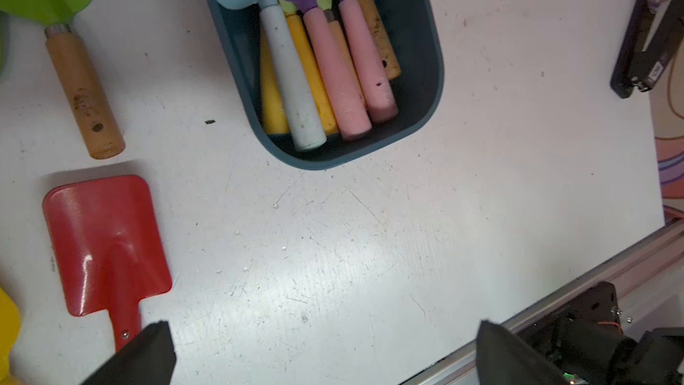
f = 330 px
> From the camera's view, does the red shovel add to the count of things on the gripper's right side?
no
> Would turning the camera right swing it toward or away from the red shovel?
away from
